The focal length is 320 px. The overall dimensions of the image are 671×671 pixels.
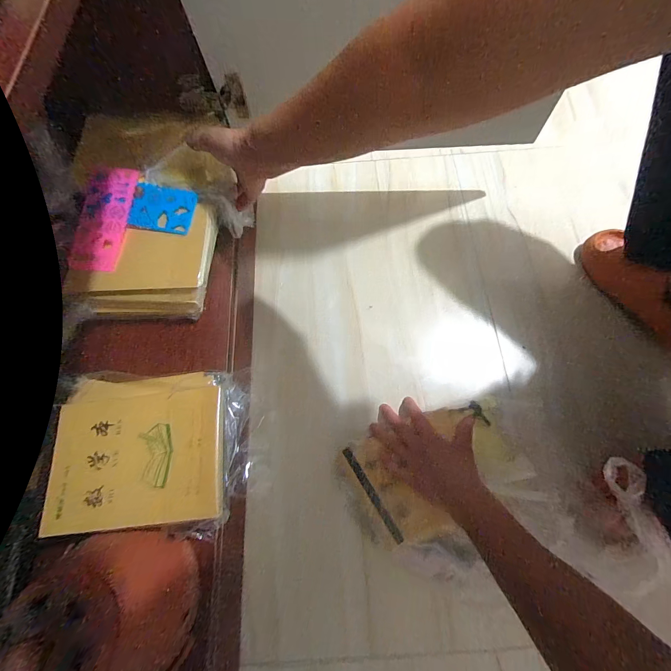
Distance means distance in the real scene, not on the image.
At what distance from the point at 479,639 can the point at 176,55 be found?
85.5 centimetres

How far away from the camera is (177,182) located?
17.86 inches

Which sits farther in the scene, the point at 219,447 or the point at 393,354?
the point at 393,354

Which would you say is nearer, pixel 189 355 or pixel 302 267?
pixel 189 355

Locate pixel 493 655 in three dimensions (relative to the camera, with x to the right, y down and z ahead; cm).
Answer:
(20.2, 40.8, 40.8)

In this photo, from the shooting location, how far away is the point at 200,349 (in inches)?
16.96

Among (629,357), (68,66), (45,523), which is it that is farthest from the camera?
(629,357)

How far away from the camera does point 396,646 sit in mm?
397

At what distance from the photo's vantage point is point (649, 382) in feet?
1.545

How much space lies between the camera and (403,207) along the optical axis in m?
0.660

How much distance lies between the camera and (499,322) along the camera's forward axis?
1.835 feet

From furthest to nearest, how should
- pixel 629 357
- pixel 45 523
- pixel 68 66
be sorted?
pixel 629 357
pixel 68 66
pixel 45 523

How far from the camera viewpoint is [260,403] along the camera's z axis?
0.465 metres

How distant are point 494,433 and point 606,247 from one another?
1.248 feet

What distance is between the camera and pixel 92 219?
44.2 centimetres

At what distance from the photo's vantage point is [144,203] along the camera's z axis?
45.0 centimetres

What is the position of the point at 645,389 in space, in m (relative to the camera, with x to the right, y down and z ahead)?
(0.451, 0.079, 0.466)

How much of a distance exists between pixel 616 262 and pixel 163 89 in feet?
2.481

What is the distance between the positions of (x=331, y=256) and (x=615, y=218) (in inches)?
20.04

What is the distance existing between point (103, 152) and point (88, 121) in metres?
0.040

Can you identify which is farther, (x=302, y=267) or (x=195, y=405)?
(x=302, y=267)

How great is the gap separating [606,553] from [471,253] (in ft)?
1.534

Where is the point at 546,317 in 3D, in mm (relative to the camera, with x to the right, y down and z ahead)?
(365, -32, 553)
